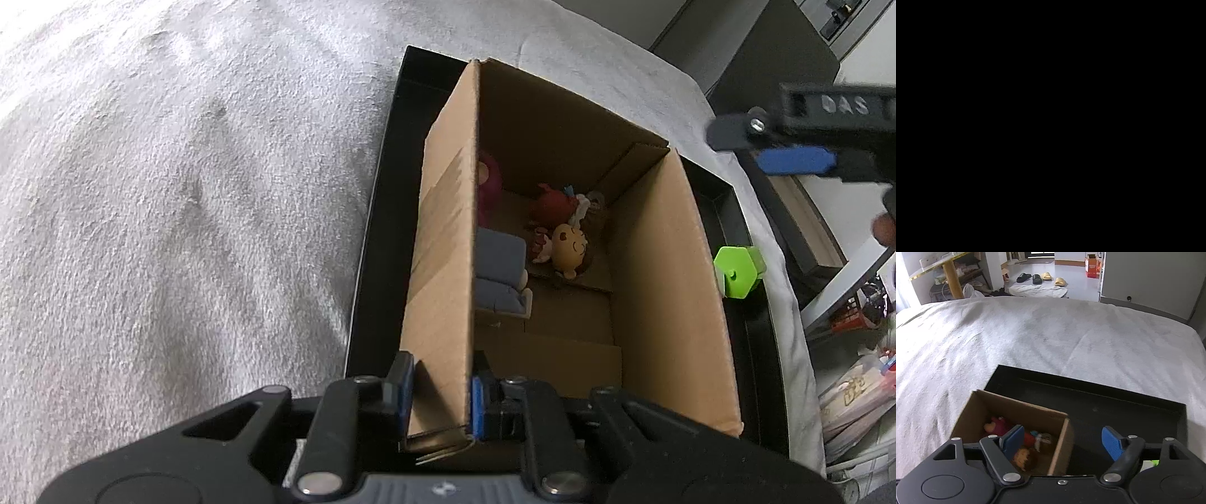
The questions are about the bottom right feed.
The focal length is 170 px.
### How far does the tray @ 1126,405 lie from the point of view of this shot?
31.1 centimetres

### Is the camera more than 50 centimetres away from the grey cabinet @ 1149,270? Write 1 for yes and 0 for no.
1

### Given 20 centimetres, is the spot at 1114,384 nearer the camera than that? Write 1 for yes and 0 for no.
0

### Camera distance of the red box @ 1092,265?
170.9 centimetres

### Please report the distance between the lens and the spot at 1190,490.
3.4 centimetres

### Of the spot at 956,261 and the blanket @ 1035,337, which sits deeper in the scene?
the spot at 956,261

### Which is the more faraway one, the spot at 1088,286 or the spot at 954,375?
the spot at 1088,286

